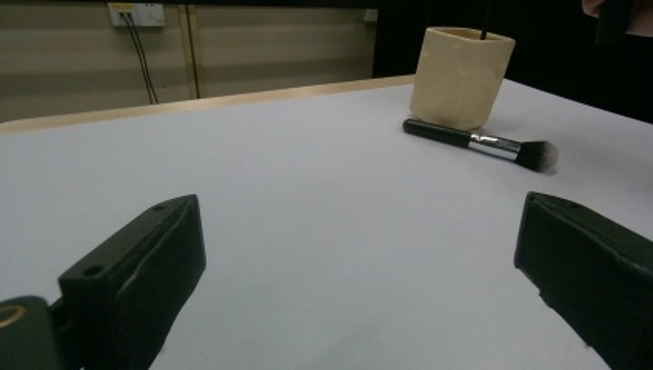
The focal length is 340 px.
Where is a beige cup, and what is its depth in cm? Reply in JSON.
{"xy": [464, 60], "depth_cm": 35.9}
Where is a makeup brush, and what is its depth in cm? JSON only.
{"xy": [533, 154], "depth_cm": 34.5}
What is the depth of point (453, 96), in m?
0.381
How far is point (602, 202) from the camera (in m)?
0.310
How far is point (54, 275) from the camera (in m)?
0.193
